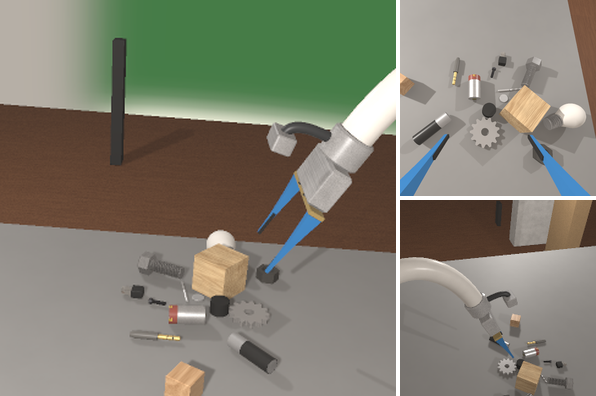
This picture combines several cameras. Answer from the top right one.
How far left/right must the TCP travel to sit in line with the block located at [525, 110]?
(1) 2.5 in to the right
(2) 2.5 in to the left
1
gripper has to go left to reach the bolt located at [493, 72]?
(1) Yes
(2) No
2
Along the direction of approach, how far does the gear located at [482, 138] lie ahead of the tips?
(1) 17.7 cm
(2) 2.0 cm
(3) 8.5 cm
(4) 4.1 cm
3
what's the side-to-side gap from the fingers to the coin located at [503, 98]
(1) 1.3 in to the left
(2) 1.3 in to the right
2
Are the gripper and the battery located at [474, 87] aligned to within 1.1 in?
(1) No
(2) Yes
1
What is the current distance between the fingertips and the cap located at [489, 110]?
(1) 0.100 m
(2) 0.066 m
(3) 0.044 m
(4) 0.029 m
1
